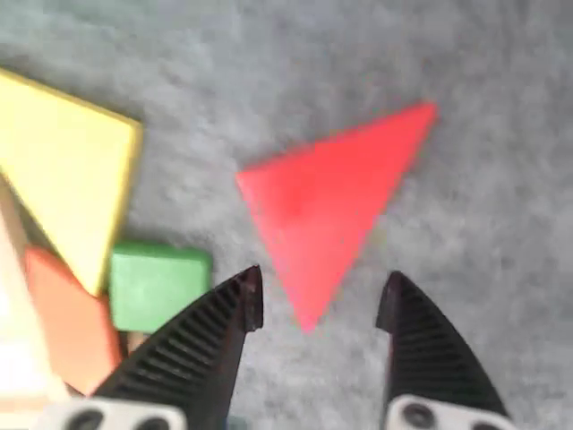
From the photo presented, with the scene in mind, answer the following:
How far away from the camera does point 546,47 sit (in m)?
0.125

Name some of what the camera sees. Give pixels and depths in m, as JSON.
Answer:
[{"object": "grey tabletop", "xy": [269, 73], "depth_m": 0.133}]

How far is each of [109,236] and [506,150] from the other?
0.466 feet

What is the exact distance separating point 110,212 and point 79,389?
3.43 inches

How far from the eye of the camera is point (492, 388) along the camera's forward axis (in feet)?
0.262

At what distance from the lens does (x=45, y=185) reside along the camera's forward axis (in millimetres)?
143

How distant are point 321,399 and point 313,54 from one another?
0.144 meters

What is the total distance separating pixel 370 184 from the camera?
0.462 ft

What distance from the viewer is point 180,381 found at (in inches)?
3.27

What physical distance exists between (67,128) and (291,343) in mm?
119

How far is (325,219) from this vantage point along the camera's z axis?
147 millimetres

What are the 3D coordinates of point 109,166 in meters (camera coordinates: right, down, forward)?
(-0.059, -0.015, 0.139)

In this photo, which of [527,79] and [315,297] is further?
[315,297]

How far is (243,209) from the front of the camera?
15.2 cm

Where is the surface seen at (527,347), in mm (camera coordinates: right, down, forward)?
(99, 55, 164)

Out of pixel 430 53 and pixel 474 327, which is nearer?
pixel 430 53

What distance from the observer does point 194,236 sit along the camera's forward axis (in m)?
0.158
